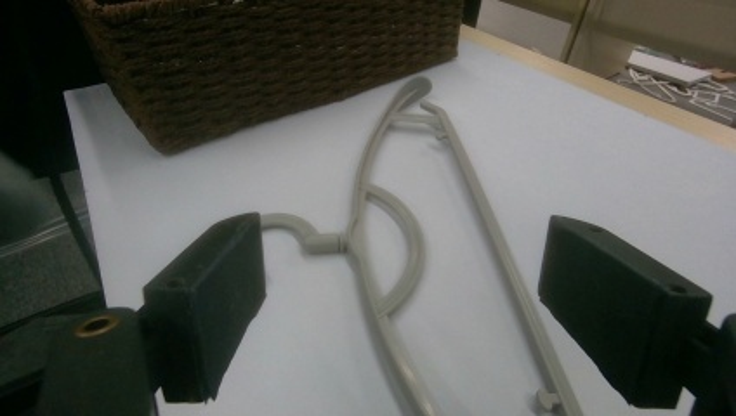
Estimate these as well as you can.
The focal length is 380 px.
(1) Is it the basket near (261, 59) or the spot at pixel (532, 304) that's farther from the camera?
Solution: The basket near (261, 59) is deeper.
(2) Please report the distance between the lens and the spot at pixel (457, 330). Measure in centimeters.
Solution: Roughly 21.9 cm.
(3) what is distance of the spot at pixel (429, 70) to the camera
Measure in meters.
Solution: Maybe 0.467 m.
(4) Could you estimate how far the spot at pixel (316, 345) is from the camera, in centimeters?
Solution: Approximately 21.1 cm.
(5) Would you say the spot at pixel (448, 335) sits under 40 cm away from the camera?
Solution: Yes
